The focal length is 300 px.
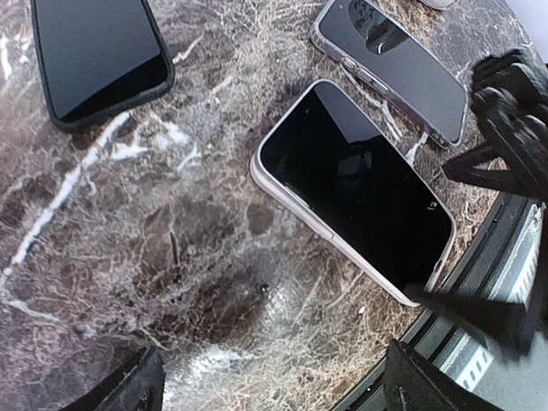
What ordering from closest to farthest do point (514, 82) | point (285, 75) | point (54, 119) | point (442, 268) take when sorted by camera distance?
point (514, 82)
point (54, 119)
point (285, 75)
point (442, 268)

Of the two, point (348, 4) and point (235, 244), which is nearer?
point (235, 244)

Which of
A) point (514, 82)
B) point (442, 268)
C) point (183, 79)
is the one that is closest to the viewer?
point (514, 82)

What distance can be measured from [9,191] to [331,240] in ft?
0.611

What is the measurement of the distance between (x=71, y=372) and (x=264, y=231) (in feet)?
0.458

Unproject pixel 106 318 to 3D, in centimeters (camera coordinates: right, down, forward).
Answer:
(-8.8, 6.0, 13.5)

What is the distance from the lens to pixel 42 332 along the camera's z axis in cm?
12.1

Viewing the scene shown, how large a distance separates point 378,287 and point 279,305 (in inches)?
2.68

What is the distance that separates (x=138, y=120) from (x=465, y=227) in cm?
25.3

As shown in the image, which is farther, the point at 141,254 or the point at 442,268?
the point at 442,268

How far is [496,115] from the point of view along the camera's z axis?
7.6cm

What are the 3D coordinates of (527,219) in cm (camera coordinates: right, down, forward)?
(28.3, 1.5, 25.4)

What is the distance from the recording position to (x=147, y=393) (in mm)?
79

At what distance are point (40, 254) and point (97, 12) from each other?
147mm

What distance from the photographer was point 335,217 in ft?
0.534

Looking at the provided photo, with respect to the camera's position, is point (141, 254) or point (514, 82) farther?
point (141, 254)

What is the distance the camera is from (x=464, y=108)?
222mm

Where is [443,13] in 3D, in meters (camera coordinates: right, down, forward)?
(0.191, -0.214, 0.254)

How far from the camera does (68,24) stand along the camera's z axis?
5.16 inches

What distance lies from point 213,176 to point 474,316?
0.150 metres

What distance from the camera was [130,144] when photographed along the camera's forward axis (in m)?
0.149

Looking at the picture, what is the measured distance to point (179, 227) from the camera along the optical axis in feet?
0.500

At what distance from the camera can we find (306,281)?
170 millimetres
